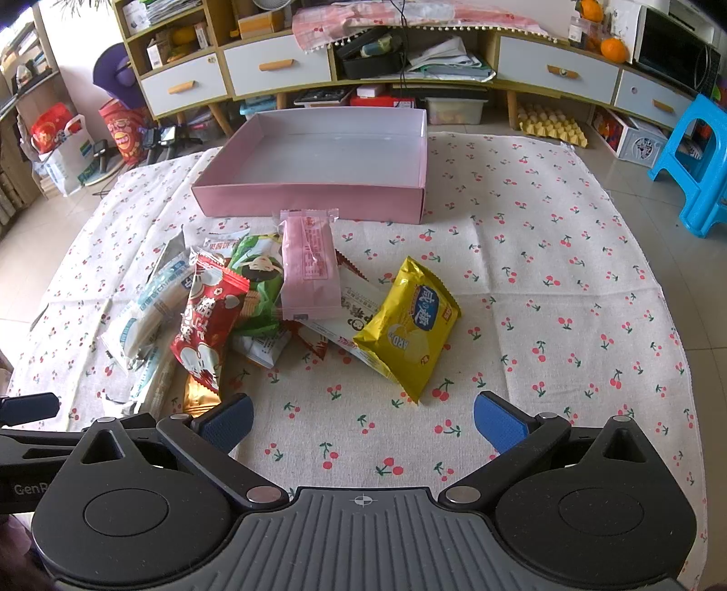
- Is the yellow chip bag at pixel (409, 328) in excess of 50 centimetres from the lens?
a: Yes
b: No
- b
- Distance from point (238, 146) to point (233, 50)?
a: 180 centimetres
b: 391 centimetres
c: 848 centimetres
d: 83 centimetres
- d
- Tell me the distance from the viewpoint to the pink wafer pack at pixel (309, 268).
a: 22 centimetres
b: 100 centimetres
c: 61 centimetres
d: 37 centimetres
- a
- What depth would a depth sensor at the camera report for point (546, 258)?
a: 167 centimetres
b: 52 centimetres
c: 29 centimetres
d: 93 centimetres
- c
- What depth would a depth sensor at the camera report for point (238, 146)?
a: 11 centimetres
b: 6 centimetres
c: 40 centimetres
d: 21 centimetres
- c
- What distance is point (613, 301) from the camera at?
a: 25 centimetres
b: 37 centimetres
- a
